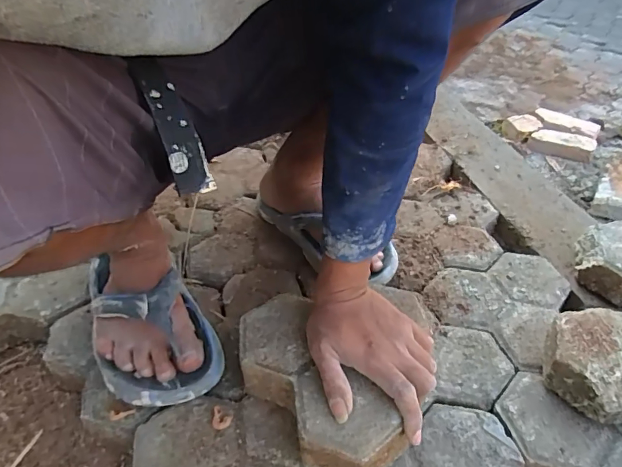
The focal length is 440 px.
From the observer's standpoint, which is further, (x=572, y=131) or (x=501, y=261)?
(x=572, y=131)

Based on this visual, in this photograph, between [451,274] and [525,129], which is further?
[525,129]

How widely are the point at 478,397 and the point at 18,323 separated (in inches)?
21.92

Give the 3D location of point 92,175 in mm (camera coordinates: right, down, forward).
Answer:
(-118, -31, 248)

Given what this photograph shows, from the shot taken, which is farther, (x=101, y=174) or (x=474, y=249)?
(x=474, y=249)

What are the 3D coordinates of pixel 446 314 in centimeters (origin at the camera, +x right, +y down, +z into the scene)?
(16.8, 10.0, 53.0)

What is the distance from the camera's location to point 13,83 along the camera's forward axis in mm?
185

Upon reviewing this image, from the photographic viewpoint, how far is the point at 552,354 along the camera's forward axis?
0.425m

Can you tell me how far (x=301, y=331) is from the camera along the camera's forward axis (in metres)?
0.448

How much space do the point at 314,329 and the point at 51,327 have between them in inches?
13.54

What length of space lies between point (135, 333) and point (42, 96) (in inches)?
13.25

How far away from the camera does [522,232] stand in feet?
2.180

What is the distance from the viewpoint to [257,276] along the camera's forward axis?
0.597 metres

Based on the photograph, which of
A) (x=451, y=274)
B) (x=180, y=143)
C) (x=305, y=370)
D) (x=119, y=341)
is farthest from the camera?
(x=451, y=274)

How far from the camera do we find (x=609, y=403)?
15.25 inches

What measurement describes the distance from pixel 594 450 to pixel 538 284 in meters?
0.220

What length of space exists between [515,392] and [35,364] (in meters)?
0.572

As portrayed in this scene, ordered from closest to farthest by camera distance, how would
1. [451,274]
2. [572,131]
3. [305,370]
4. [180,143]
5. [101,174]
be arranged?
[101,174] < [180,143] < [305,370] < [451,274] < [572,131]

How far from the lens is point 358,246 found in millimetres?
402

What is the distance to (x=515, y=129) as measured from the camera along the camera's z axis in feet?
4.624

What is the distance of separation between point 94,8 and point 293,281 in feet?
1.472

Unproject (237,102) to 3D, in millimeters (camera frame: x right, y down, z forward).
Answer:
(-74, -133, 453)

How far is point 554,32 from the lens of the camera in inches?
93.64
